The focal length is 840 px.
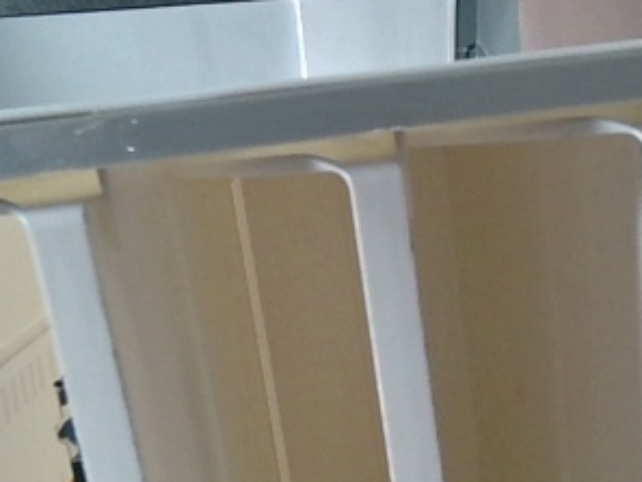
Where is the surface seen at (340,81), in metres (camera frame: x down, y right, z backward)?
(-0.032, 0.004, -0.172)

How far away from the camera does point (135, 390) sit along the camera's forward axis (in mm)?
193

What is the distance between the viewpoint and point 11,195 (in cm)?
18.5

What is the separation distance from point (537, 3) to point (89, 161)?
18.70 inches

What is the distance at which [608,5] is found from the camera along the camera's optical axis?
452mm

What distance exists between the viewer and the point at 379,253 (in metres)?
0.182

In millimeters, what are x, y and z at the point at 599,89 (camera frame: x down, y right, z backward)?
(-32, 59, -173)

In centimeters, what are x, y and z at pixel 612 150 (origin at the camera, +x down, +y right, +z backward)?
(-2.3, 7.3, -20.3)

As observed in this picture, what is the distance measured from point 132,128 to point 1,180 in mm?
29

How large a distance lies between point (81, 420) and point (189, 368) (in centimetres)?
8.1

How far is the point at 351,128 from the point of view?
17.3 cm

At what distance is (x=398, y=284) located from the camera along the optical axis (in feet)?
0.598

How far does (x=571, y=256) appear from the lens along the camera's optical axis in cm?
25.1

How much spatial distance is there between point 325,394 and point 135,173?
0.336 meters

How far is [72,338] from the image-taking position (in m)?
0.183

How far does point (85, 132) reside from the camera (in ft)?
0.567

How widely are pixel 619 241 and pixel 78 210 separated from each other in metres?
0.129
